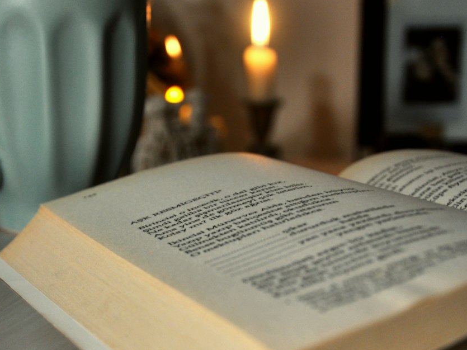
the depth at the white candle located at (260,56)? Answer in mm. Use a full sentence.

The white candle located at (260,56) has a depth from the camera of 803mm.

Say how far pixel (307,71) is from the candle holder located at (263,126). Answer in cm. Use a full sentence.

The actual distance between pixel (307,71) and the candle holder located at (263,126) is close to 23.4cm.

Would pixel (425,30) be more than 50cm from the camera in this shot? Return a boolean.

True

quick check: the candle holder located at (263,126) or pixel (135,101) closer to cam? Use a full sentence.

Between pixel (135,101) and the candle holder located at (263,126), the nearer to the camera turns out to be pixel (135,101).

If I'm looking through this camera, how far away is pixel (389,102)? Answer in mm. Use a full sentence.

Relative to the camera, pixel (389,102) sits at a depth of 891mm.

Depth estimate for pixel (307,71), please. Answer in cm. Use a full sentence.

Pixel (307,71) is at a depth of 99.1cm.

